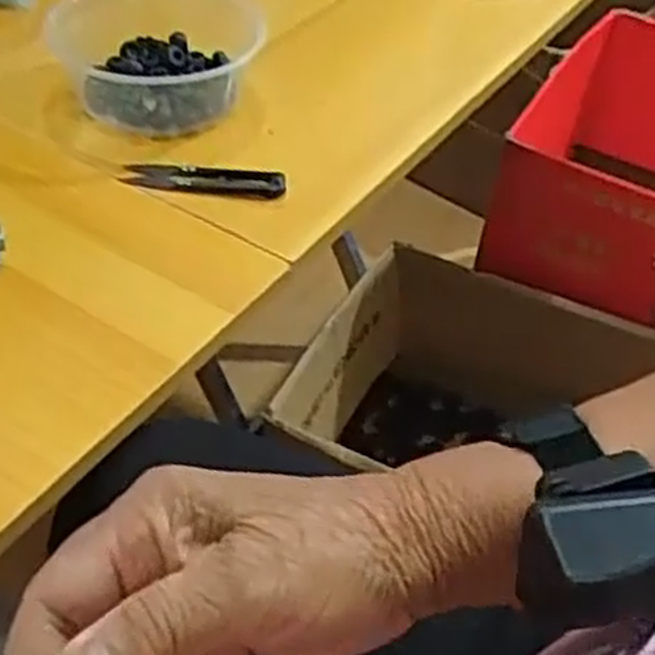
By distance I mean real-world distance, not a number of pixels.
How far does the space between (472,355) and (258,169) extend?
0.493 m

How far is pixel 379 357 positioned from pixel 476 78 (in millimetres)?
334

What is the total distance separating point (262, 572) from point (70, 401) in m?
0.240

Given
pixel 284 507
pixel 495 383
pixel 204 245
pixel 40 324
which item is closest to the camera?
pixel 284 507

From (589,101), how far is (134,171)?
70.7cm

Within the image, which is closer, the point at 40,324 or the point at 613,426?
the point at 613,426

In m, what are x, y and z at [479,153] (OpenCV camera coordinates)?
(0.175, -0.201, 1.111)

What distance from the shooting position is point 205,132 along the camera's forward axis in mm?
634

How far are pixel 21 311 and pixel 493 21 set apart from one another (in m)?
0.524

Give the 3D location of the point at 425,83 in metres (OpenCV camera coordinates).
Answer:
(0.092, -0.230, 0.907)

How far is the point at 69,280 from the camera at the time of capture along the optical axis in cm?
52.9

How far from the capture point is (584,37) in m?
1.113

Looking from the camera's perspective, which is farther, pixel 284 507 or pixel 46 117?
pixel 46 117

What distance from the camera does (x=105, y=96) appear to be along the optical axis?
0.630m

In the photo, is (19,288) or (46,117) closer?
(19,288)

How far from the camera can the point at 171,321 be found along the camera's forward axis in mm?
513

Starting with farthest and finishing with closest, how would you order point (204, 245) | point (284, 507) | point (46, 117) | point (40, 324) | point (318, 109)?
point (318, 109) > point (46, 117) > point (204, 245) > point (40, 324) > point (284, 507)

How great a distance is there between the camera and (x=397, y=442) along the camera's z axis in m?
1.103

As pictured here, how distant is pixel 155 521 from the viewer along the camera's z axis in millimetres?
278

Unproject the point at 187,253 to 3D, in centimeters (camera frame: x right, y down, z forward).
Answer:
(-8.2, -4.4, 56.0)

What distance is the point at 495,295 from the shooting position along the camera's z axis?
1.006 m

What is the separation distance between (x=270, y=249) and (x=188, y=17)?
0.214m

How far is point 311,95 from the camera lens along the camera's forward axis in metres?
0.931
